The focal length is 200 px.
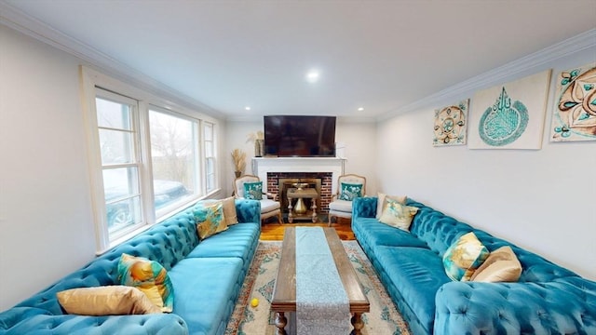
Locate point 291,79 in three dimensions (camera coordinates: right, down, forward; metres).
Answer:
(-0.08, -0.95, 2.21)

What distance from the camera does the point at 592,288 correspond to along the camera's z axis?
120 centimetres

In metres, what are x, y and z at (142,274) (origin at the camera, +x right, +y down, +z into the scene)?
(-1.03, 0.71, 1.36)

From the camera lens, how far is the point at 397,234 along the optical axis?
2602 mm

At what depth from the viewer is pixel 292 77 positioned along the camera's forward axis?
216 centimetres

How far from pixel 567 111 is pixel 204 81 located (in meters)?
3.16

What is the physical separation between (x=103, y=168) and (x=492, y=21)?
3062 millimetres

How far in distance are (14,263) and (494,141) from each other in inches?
147

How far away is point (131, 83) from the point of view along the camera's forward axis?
207 centimetres

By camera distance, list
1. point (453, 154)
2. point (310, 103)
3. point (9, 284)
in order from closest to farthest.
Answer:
point (9, 284)
point (453, 154)
point (310, 103)

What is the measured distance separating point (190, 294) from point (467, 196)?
294 centimetres

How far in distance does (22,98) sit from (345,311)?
8.08 feet

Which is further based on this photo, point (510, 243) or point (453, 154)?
point (453, 154)

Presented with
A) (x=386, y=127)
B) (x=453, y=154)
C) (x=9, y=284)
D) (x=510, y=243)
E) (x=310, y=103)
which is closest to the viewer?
(x=9, y=284)

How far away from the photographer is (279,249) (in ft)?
10.2

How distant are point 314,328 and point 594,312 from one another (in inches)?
62.4

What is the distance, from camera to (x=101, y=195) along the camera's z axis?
1.68 m

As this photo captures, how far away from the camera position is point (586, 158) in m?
1.39

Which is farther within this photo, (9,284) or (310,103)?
(310,103)

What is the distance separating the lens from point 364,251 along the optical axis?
289cm

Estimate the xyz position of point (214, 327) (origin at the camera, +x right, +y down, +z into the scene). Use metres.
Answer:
(-0.54, 1.04, 1.33)

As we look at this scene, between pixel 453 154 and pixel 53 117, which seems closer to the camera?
pixel 53 117

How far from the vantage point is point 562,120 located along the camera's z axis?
150cm
